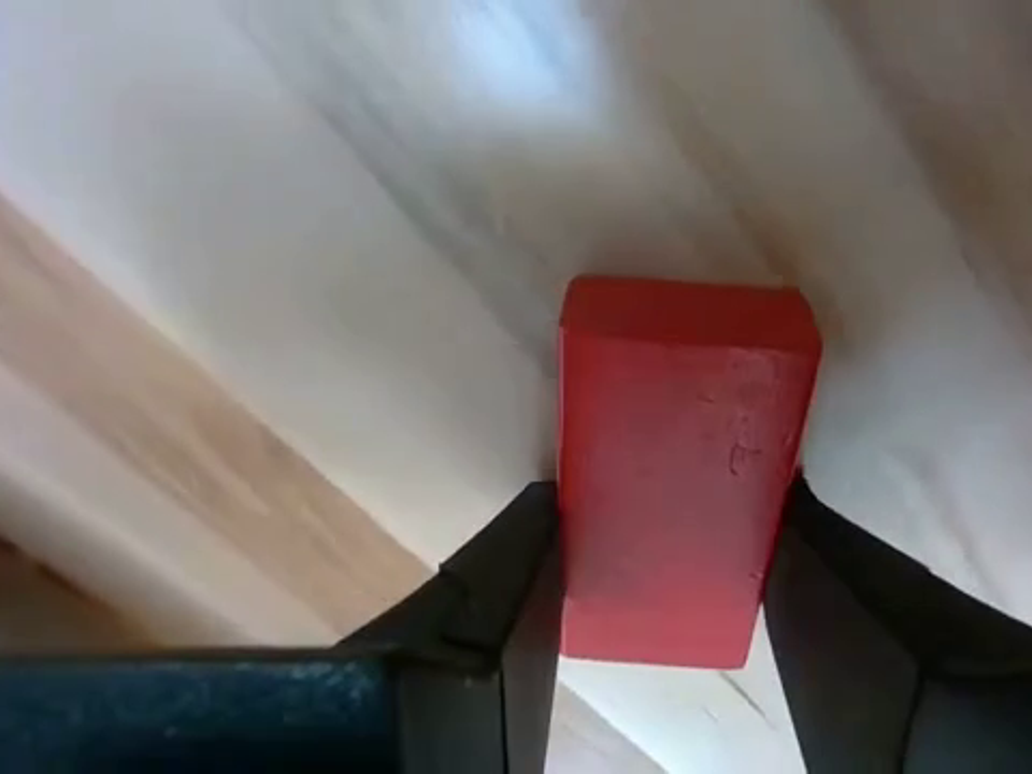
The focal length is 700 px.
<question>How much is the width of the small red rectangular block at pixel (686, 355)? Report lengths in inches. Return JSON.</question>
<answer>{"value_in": 1.1}</answer>
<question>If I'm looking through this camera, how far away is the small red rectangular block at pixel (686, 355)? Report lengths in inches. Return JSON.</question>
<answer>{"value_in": 2.9}</answer>
